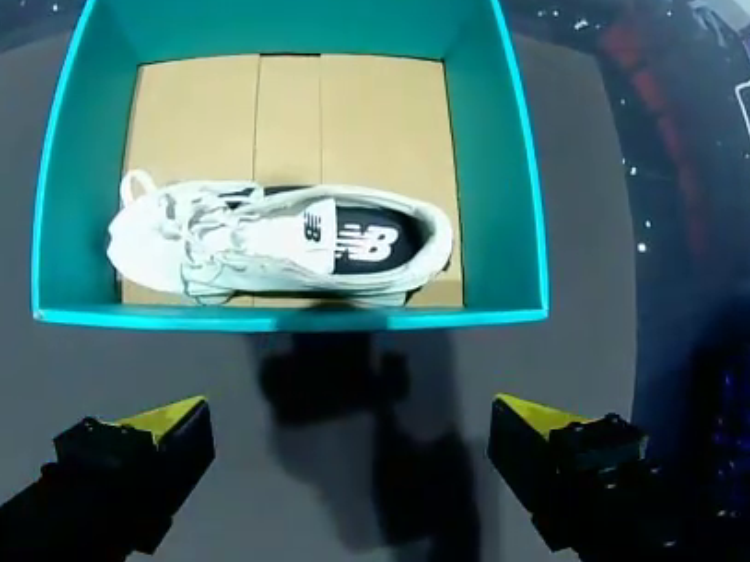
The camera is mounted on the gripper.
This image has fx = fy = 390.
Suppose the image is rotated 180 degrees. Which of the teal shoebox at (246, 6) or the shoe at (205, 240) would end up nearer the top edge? the shoe
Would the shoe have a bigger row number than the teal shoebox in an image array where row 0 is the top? yes
